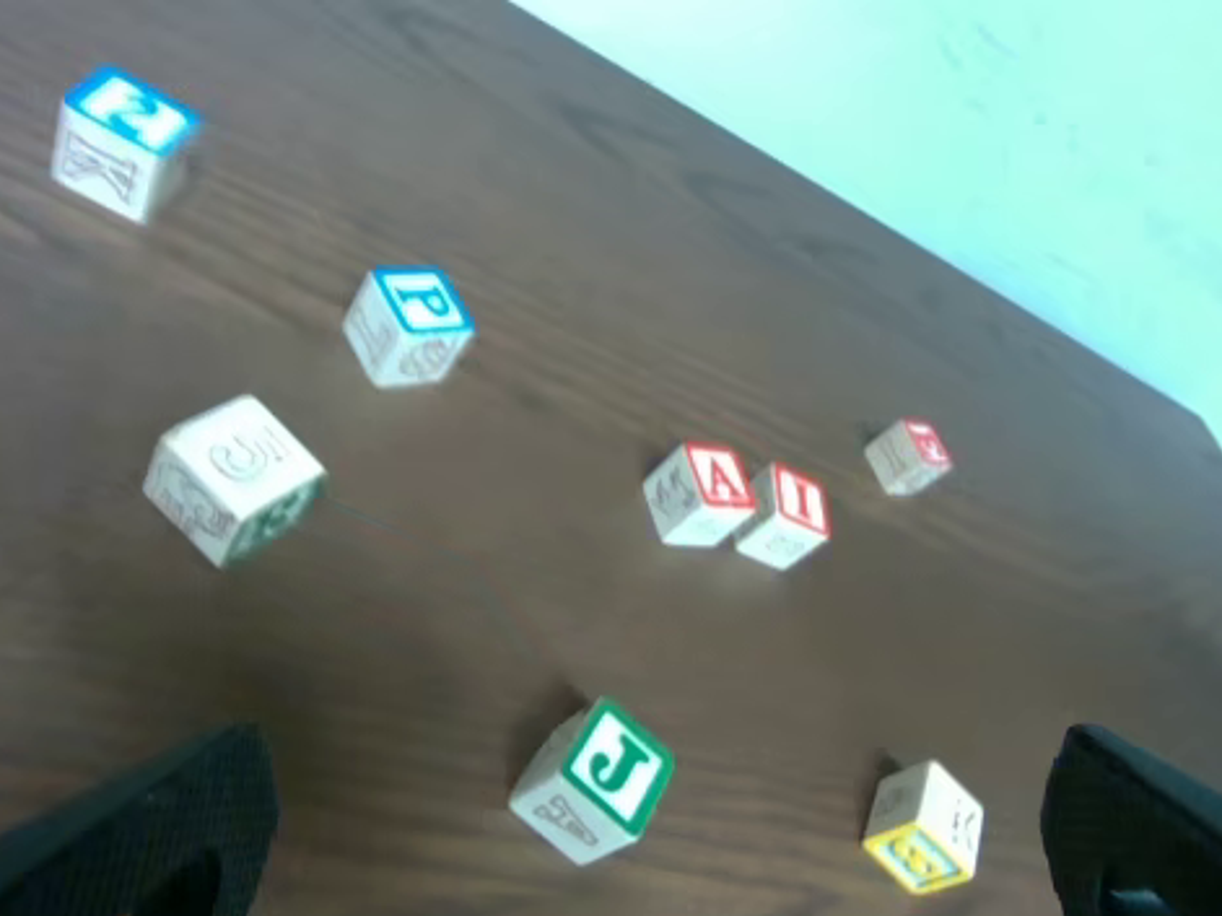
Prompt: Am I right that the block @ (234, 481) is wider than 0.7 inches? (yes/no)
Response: Yes.

